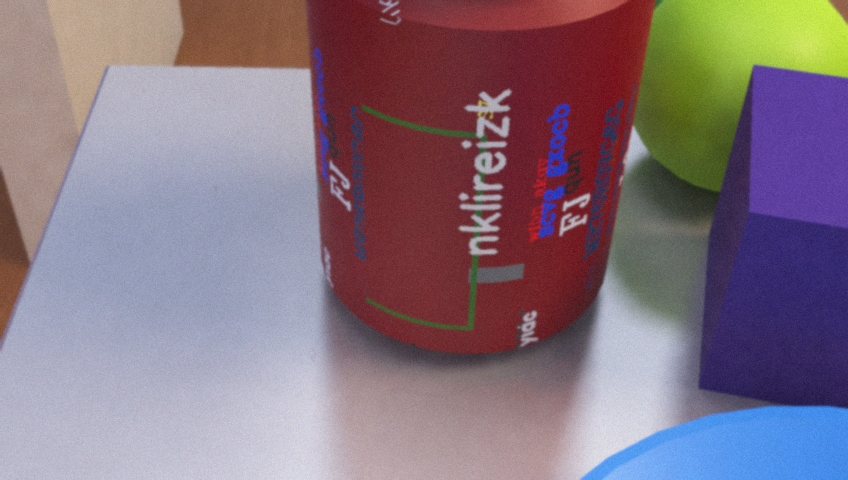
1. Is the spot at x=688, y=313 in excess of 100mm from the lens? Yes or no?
yes
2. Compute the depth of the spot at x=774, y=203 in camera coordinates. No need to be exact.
235mm or so.
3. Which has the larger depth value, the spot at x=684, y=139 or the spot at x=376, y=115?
The spot at x=684, y=139 is deeper.
